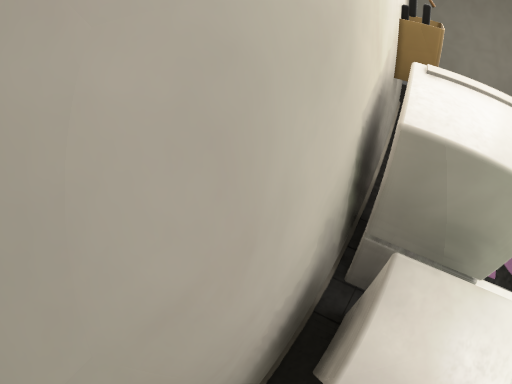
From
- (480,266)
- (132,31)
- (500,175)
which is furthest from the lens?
(480,266)

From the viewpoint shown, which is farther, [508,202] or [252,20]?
[508,202]

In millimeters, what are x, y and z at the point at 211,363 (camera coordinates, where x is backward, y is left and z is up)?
(-384, 86, -331)

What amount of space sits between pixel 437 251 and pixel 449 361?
0.55 metres

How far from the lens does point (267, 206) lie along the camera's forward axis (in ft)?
1.10

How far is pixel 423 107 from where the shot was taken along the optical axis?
2.197 ft

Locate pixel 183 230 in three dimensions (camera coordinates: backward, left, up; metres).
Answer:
(-0.207, 0.064, -0.034)

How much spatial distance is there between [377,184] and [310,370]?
5.740 ft

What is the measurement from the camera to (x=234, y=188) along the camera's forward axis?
0.25m

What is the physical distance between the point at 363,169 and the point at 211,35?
1.20m

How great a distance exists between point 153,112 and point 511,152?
3.173 ft

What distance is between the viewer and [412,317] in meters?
0.56

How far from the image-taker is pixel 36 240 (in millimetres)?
97

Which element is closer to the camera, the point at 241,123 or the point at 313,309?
the point at 241,123

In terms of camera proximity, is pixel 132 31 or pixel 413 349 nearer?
pixel 132 31

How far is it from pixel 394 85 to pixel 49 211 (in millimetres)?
2140

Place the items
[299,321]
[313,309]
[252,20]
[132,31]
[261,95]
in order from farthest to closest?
1. [313,309]
2. [299,321]
3. [261,95]
4. [252,20]
5. [132,31]

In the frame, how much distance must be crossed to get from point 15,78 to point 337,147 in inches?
22.99

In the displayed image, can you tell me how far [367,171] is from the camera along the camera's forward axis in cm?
143.1

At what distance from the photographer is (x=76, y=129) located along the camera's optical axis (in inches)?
4.03

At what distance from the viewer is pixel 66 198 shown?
4.29 inches

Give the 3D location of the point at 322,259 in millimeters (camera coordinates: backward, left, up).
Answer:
(-1025, -295, -299)

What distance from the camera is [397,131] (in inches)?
25.78
